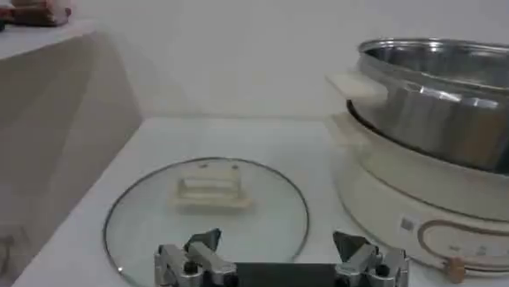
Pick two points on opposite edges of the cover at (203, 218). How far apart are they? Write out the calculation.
Actual span ≈ 28.9 cm
Endpoints: (103, 242), (302, 196)
Apparent span = sqrt((302 - 103)^2 + (242 - 196)^2) = 204 px
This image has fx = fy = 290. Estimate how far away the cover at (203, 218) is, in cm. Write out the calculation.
Depth = focal length * actual span / apparent span = 290 * 28.9 / 204 = 41.1 cm
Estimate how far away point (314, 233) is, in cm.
40.3
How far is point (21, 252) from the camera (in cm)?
100.2
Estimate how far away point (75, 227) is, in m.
0.397
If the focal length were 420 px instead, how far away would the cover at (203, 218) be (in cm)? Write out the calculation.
Depth = focal length * actual span / apparent span = 420 * 28.9 / 204 = 59.5 cm
